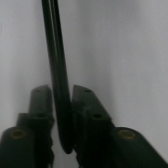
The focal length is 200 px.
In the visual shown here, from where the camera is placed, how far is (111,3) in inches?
7.38

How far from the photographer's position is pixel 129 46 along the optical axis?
186 millimetres

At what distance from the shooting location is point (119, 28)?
186mm

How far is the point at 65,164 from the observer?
0.143 metres

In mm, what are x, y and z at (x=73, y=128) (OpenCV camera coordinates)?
(-5, 20, 90)

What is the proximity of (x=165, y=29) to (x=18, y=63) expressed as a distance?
14.0cm

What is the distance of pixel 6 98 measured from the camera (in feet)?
0.443

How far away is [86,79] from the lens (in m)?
0.164

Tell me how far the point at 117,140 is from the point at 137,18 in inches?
5.89

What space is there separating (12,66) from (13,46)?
0.052 ft

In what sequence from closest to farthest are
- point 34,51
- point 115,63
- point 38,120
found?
point 38,120 < point 34,51 < point 115,63

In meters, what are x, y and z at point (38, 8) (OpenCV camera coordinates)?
(-0.036, -0.060, 0.158)

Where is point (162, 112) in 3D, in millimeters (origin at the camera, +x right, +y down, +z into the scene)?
(65, 25, 187)

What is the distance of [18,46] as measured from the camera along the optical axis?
5.75 inches

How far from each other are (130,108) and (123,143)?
10.7 centimetres

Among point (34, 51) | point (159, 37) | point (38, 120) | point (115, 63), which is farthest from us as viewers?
point (159, 37)

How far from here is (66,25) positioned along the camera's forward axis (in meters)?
0.165

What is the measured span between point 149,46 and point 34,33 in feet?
0.338

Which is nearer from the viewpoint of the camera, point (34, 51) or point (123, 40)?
point (34, 51)

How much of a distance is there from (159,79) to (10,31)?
132mm

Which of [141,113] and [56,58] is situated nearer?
[56,58]

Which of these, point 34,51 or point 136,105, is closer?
point 34,51

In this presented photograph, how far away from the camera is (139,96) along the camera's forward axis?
0.181 m
